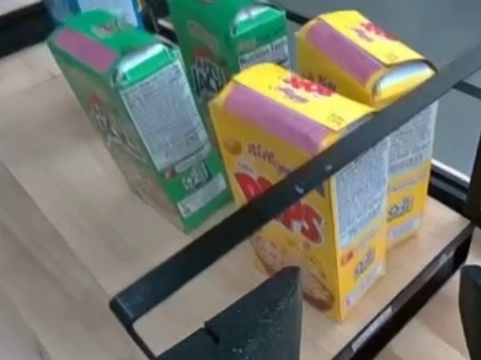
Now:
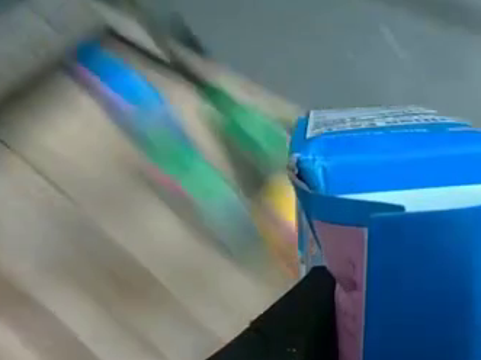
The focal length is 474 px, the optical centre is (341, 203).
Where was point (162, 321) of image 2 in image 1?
[60, 313]
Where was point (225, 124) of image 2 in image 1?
hidden
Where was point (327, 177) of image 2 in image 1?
moved
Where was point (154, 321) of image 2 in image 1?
[49, 312]
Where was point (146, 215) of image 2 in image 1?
[72, 167]
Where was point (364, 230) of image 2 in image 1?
moved
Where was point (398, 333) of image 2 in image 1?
moved
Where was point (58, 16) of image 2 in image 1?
out of view
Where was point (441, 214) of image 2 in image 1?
moved
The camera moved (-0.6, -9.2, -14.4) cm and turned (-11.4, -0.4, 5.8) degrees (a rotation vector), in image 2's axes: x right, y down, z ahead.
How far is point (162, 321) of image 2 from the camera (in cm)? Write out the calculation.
Same point in image 1: (60, 313)
Lens distortion: small
Without the rotation = (60, 313) rotated by (11.4, 0.4, -5.8) degrees = (80, 243)
Disparity in x = 80 - 162 = -82 px
Pixels from centre = 80 - 341 = -261 px
Depth = (focal length × move right - pixels from centre × move ahead) / disparity = (474 × (-0.6) - (-261) × (-14.4)) / (-82) = (-284.4 - 3758.4) / (-82) = -4042.8 / (-82) = 49.3 cm
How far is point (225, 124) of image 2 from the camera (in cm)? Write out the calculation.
Same point in image 1: hidden, so can't triangulate
Estimated depth ≈ 56.6 cm
